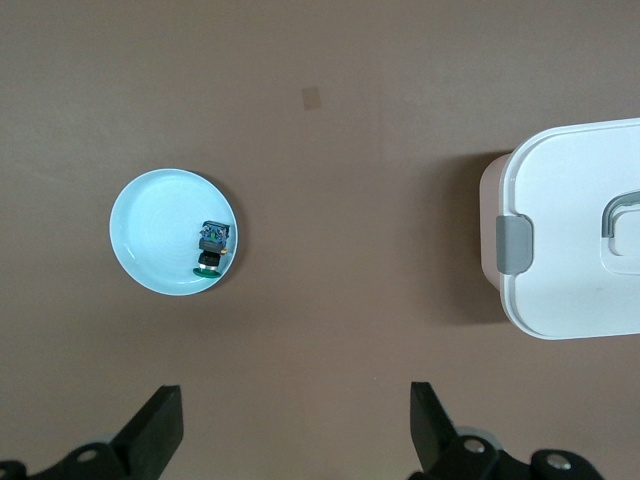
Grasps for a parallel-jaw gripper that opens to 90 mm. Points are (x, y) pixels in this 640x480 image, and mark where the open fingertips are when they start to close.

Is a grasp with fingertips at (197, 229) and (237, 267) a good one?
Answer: Yes

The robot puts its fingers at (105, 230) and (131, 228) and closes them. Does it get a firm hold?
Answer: Yes

